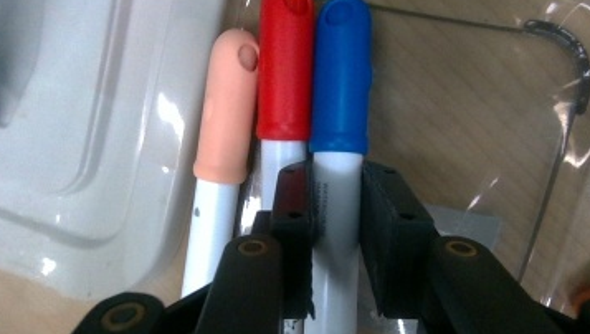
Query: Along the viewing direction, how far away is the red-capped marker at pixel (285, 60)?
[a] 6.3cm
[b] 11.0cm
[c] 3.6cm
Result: [b]
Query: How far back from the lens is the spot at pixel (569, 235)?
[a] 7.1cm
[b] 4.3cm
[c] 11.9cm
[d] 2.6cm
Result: [c]
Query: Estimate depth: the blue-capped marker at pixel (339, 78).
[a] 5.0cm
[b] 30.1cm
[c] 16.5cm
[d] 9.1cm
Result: [d]
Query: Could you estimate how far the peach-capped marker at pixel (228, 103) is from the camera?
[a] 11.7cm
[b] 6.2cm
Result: [a]
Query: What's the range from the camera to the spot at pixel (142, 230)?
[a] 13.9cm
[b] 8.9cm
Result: [a]
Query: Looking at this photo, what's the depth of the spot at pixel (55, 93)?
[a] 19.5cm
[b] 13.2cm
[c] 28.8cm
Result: [b]
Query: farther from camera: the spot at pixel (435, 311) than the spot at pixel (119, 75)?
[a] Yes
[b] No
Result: [b]
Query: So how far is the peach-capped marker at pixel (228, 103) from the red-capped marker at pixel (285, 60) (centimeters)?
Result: 2.3cm
